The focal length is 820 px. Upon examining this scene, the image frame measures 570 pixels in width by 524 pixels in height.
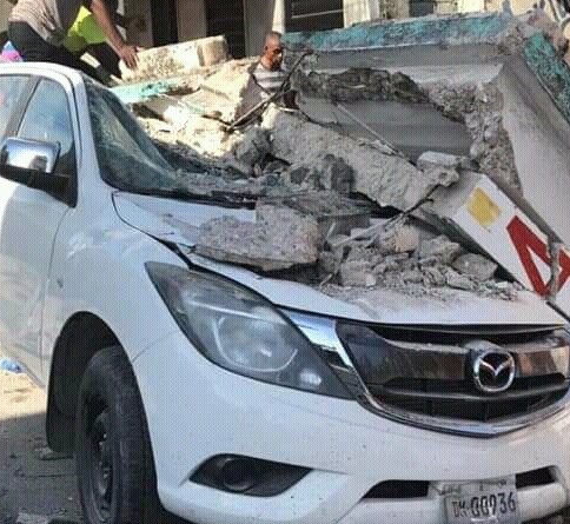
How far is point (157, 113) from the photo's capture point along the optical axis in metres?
6.90

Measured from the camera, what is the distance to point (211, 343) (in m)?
2.41

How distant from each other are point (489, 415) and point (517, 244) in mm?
802

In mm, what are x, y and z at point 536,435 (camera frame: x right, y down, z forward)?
(780, 536, 2541)

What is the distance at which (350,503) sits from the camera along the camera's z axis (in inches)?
91.6

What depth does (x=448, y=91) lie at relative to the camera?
3110 millimetres

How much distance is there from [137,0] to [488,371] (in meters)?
14.7

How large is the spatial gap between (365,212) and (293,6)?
29.0 ft

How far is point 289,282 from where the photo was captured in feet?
8.40

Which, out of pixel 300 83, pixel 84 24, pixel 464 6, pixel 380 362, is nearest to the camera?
pixel 380 362

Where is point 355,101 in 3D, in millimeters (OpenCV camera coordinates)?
(329, -753, 3807)

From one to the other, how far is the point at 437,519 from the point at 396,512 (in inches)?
5.1

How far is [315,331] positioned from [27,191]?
67.2 inches

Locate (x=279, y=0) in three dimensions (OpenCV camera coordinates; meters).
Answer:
(-0.08, -3.74, 11.55)

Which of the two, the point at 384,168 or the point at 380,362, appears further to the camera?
the point at 384,168

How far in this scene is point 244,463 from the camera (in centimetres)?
238

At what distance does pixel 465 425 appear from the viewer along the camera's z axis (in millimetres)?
2435

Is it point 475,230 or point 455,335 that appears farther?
point 475,230

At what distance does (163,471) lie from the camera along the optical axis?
2.47 meters

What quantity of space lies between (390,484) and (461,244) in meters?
1.00

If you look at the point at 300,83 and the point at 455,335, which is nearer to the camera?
the point at 455,335

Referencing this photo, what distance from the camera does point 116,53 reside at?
5.52 meters

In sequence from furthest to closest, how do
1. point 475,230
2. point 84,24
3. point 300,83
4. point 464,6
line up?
point 464,6
point 84,24
point 300,83
point 475,230
